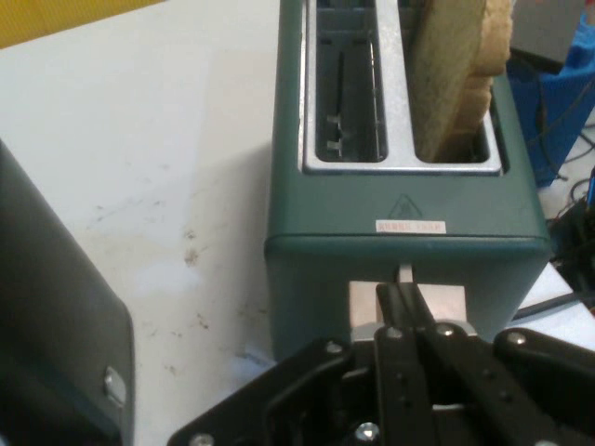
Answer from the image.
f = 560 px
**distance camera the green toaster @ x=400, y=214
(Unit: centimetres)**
~25.4 centimetres

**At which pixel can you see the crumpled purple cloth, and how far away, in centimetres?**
not visible

